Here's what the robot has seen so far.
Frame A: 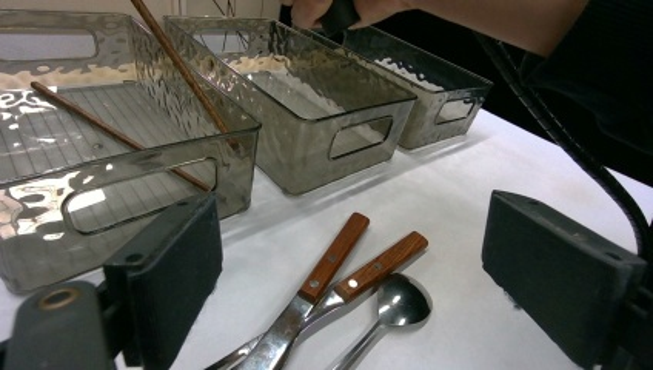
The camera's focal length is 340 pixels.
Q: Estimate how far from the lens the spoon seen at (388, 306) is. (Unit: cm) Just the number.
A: 22.1
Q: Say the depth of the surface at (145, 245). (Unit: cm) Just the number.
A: 6.8
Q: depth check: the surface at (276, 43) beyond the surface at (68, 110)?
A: Yes
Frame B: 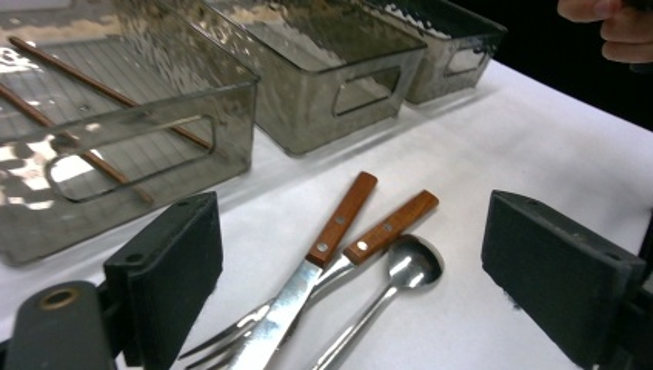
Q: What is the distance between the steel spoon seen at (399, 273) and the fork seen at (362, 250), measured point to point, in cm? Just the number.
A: 2.9
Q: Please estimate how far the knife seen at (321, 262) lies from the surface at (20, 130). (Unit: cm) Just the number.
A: 23.7
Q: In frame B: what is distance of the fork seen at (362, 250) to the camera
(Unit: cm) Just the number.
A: 20.7
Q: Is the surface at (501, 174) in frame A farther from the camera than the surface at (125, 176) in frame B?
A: Yes
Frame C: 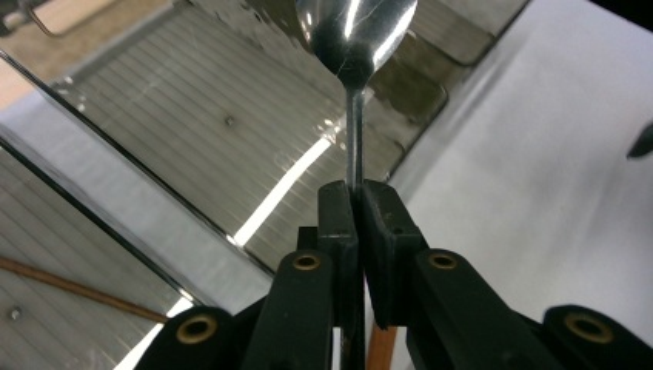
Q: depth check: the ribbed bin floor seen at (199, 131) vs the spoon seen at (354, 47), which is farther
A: ribbed bin floor
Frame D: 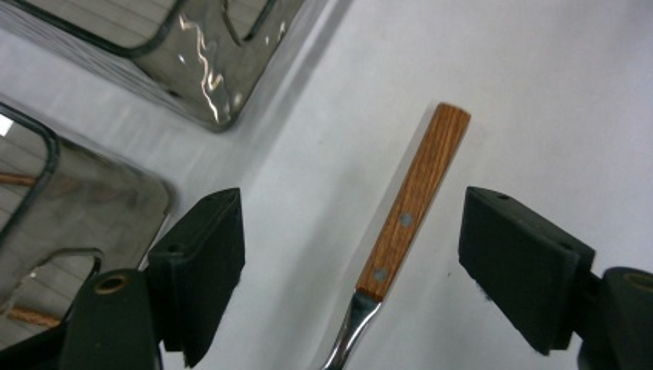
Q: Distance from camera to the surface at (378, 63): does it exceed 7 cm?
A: Yes
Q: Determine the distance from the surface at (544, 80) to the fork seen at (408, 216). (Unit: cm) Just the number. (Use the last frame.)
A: 10.2
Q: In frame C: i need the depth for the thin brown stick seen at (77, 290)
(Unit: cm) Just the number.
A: 20.8
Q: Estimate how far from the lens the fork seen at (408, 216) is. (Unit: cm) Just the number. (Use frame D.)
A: 14.9
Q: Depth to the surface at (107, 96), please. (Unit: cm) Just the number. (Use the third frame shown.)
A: 26.9
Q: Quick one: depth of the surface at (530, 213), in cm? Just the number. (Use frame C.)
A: 27.0
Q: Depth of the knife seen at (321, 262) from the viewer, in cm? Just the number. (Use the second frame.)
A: 19.6
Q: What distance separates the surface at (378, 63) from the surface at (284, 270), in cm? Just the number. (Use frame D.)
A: 11.6
